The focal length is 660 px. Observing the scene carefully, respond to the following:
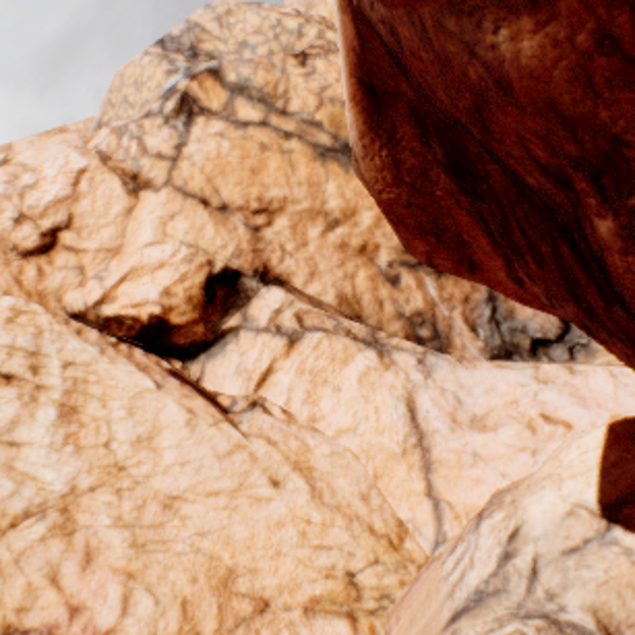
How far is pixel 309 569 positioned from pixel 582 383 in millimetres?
7825

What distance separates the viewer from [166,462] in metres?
16.9

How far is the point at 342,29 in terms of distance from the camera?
13.2 feet

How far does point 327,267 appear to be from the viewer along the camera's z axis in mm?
22861

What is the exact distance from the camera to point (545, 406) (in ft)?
54.5

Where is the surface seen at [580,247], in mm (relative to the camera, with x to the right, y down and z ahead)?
(1377, -388, 3536)

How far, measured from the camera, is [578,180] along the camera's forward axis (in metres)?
2.73

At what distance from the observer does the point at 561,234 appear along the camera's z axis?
3.73m

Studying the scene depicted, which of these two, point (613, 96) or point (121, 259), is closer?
point (613, 96)

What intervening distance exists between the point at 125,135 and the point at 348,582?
17.3 meters

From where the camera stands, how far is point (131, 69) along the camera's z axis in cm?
2767

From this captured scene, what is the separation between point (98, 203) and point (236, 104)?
21.0 feet

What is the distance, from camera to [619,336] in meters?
3.94

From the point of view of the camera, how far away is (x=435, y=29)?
2.62 m

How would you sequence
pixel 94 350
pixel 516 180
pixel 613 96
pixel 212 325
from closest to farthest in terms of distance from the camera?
pixel 613 96
pixel 516 180
pixel 94 350
pixel 212 325

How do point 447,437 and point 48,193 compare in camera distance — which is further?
point 48,193

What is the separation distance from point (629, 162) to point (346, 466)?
15.7 metres

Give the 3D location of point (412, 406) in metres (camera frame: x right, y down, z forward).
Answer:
(2.43, 2.22, 17.64)

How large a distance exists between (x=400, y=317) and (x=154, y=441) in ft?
32.0

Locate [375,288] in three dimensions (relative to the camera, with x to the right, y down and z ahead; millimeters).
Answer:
(1977, -1120, 23241)

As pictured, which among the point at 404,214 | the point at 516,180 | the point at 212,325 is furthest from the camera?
the point at 212,325

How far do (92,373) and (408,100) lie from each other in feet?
54.1
